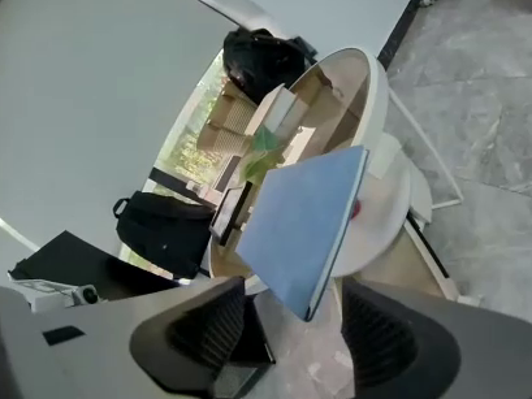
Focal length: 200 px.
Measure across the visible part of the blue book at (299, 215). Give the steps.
Physical size ≈ 12.9 cm
Edges: (272, 292), (320, 156)
Size in the image = √((320 − 272)² + (292 − 156)²) = 144 px
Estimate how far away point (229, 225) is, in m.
0.422
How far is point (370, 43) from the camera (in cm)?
95.5
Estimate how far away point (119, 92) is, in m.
0.776
